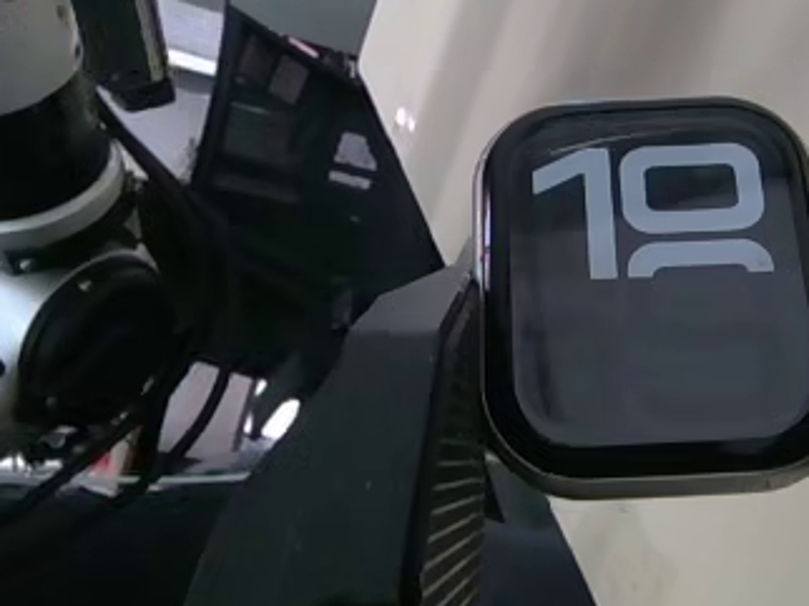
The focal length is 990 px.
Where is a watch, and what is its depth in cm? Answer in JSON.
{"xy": [654, 295], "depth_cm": 9.5}
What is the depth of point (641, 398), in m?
0.090
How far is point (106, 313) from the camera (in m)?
0.320
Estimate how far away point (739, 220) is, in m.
0.100
